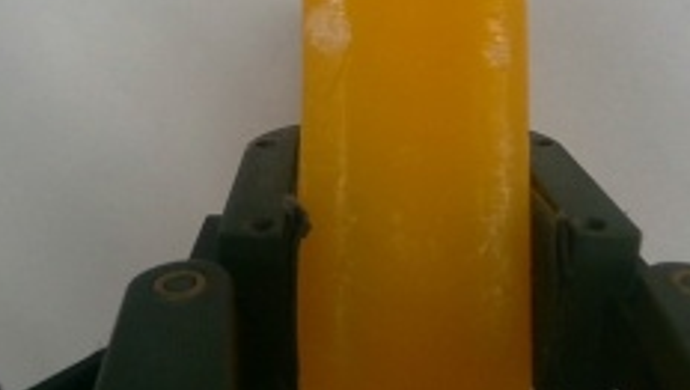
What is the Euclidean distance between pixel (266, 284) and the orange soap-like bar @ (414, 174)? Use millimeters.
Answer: Approximately 23 mm.
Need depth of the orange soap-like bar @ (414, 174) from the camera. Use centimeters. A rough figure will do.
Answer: Approximately 8 cm.
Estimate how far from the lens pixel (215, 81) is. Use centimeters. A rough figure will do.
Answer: Approximately 16 cm.
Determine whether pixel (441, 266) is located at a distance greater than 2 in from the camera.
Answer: Yes.
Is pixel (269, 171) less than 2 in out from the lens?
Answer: No.
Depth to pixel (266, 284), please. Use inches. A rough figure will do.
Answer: Approximately 3 in.
